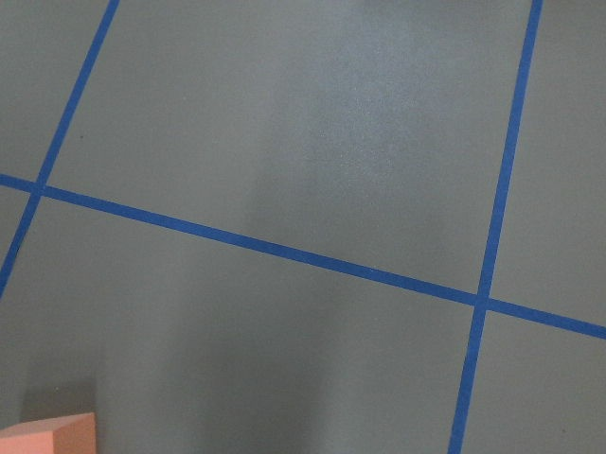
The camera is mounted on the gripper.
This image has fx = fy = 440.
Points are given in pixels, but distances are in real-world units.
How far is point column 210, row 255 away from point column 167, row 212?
It's about 0.056 m.
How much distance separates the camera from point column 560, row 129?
Depth: 0.396 m.
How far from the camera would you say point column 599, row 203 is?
Approximately 0.382 m.
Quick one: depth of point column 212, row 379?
Its depth is about 0.359 m.
